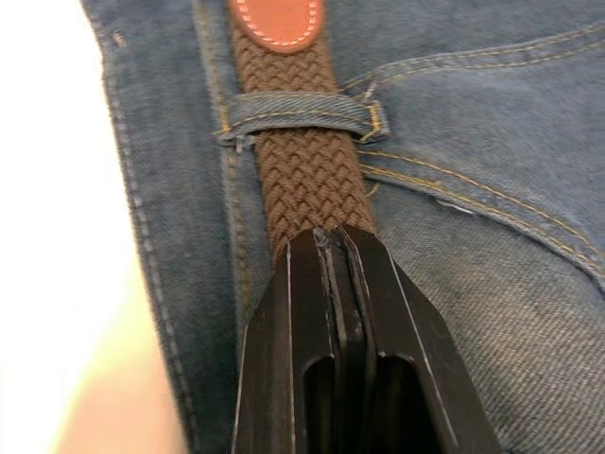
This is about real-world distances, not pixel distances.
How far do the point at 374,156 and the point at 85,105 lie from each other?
89 mm

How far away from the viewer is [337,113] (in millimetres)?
102

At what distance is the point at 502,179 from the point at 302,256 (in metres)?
0.065

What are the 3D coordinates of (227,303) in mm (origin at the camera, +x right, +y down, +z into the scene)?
(-18, 19, 90)

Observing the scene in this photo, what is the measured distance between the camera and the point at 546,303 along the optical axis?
88 millimetres

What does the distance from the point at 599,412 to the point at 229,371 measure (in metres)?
0.080

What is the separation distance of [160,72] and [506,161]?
0.338 feet

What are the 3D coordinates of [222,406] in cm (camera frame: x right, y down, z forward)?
(-1.8, 4.2, 8.6)

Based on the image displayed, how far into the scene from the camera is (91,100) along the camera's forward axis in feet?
0.370

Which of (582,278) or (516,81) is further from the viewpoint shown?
(516,81)

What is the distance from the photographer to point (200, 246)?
0.093 m

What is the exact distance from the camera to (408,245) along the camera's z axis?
0.099 m

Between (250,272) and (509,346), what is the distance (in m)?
0.063

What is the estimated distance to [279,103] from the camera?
0.332ft

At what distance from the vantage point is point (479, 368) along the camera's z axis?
0.271ft

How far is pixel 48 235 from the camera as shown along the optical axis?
3.88 inches

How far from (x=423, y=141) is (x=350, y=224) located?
40 millimetres

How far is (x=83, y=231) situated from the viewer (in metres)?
0.098

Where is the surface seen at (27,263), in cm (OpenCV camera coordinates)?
(-7.2, 1.1, 9.6)

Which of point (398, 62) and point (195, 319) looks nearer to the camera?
point (195, 319)
